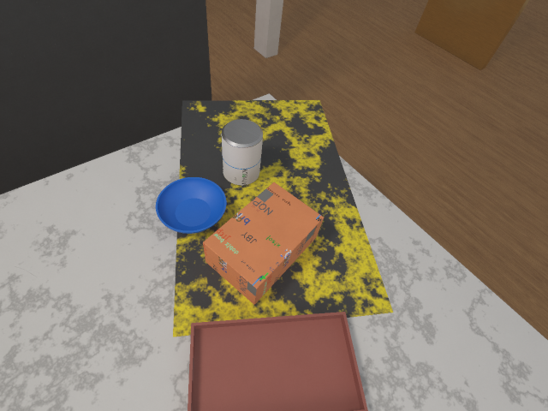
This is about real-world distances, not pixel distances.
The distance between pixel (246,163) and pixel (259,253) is 184 mm.
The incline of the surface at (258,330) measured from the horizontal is 0 degrees.
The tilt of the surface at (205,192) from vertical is 52 degrees.
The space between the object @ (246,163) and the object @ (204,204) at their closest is 37 mm.
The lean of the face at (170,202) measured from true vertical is 53 degrees.
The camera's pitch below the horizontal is 53 degrees.
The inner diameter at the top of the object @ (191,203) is 115 mm.
